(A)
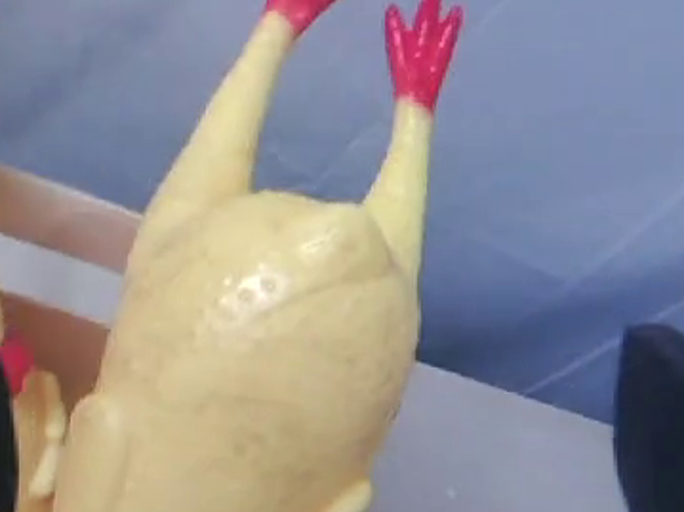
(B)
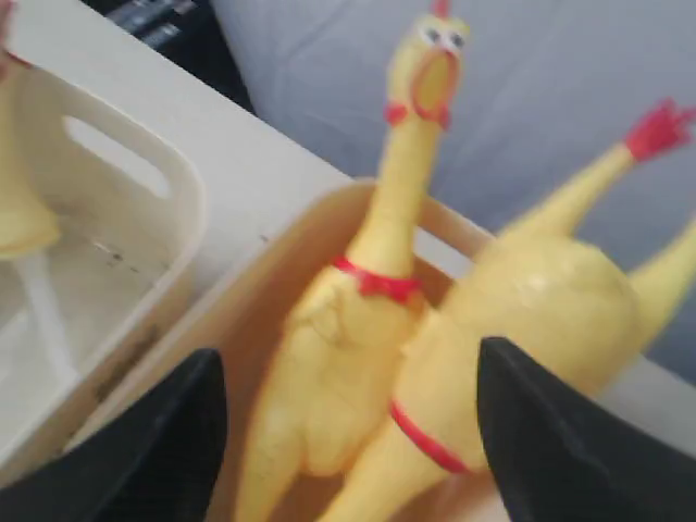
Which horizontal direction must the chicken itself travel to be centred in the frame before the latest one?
right

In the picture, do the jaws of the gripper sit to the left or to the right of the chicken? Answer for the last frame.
left

